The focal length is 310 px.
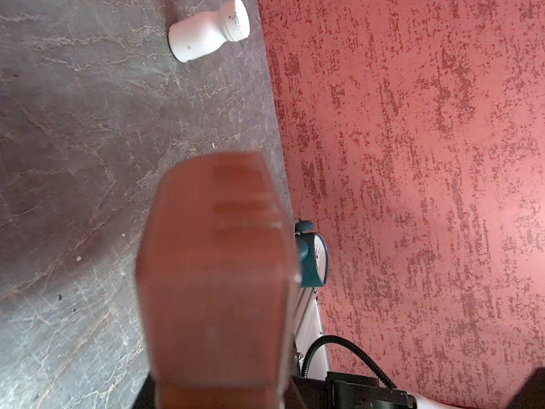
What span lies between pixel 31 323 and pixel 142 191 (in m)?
0.112

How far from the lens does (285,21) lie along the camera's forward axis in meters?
0.610

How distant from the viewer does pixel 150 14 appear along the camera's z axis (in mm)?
256

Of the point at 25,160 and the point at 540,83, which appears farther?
the point at 540,83

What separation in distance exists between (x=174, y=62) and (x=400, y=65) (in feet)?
1.455

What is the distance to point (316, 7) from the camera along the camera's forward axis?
0.591m

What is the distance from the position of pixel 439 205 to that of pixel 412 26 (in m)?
0.296

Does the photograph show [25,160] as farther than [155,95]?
No

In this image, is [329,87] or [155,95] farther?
[329,87]

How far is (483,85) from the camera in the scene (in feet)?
1.840

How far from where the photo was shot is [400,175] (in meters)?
0.628

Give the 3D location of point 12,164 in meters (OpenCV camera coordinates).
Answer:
(-0.134, -0.019, 0.139)

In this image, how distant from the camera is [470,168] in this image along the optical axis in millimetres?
597

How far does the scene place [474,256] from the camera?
24.79 inches

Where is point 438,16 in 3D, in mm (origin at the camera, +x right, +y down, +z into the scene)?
(266, -292, 552)

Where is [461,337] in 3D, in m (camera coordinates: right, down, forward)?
(0.339, 0.227, 0.671)

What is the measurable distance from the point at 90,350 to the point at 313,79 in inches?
22.74

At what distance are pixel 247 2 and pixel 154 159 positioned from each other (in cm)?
38.3

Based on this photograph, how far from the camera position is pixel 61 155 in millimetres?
165

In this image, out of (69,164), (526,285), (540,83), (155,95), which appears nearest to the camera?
(69,164)

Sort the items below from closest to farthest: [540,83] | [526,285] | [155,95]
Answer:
[155,95] → [540,83] → [526,285]

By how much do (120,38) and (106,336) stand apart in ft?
0.665

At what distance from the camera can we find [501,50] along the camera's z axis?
21.42 inches
